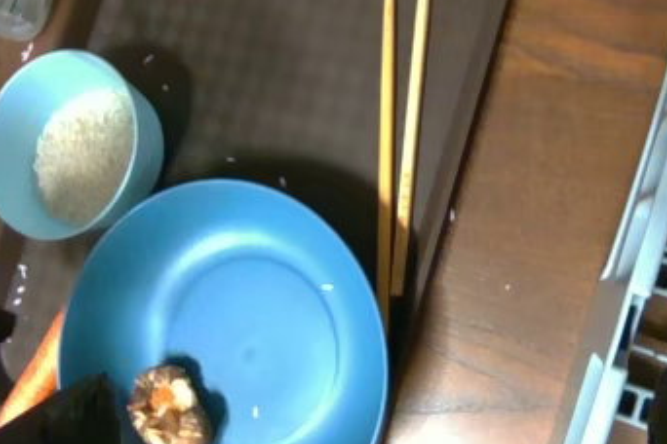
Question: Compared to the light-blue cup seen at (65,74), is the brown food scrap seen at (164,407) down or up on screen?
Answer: down

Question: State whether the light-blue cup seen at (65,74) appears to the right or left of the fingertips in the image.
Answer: left

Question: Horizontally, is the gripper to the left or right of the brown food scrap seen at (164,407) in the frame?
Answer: right

